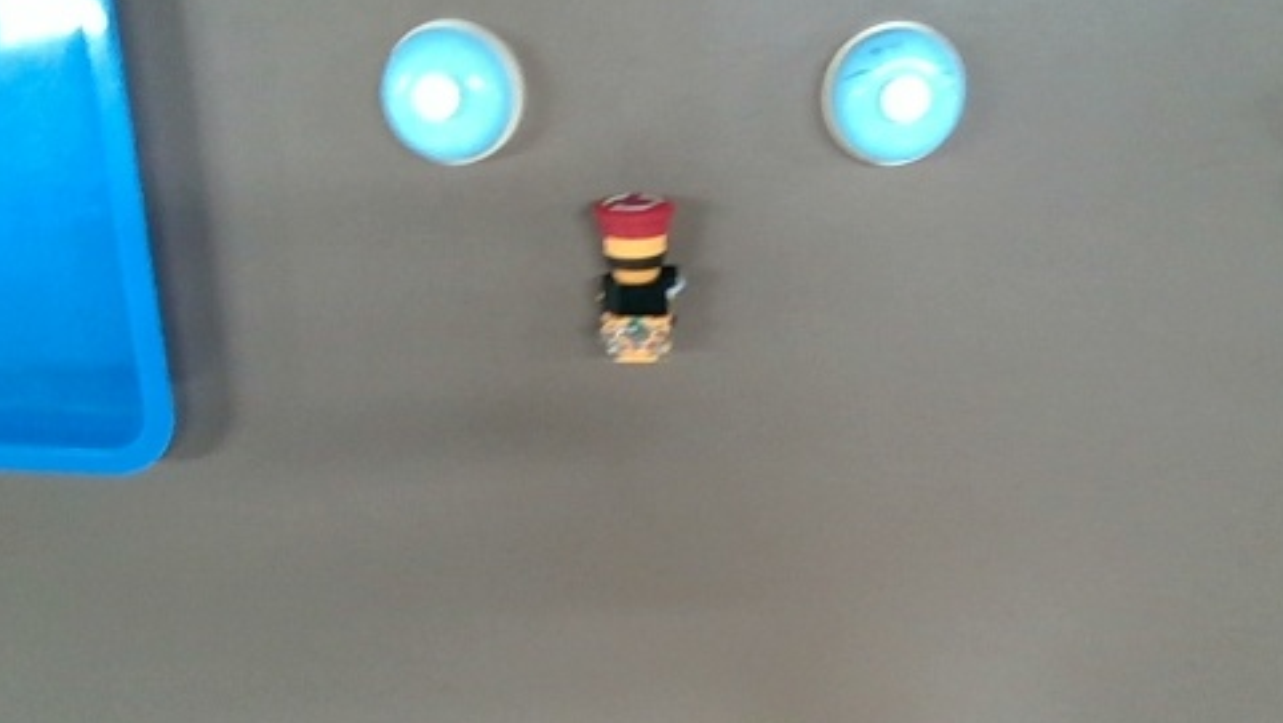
Operator: How wide should I open the fingers to get around the round glossy light-blue bell at (452, 92), in centimetres? Answer in JSON.
Robot: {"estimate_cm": 6.2}
Operator: So how far away from us is the round glossy light-blue bell at (452, 92) in this picture, in centimetres? Answer in JSON.
Robot: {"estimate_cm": 44.6}
